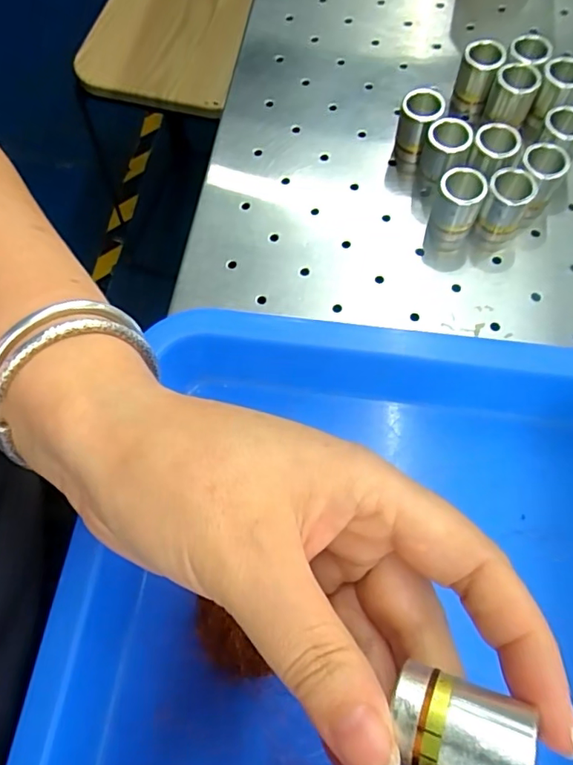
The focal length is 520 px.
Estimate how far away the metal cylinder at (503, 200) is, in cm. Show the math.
Edges: (523, 169), (485, 240)
Physical size ~ 4.2 cm
Apparent size = sqrt((523 - 485)**2 + (240 - 169)**2) = 81 px
Distance from the camera = focal length * physical size / apparent size = 520 * 4.2 / 81 = 27.0 cm
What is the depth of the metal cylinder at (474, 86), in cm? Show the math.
Edges: (491, 39), (456, 115)
Physical size ~ 4.8 cm
Apparent size = sqrt((491 - 456)**2 + (115 - 39)**2) = 84 px
Distance from the camera = focal length * physical size / apparent size = 520 * 4.8 / 84 = 29.7 cm
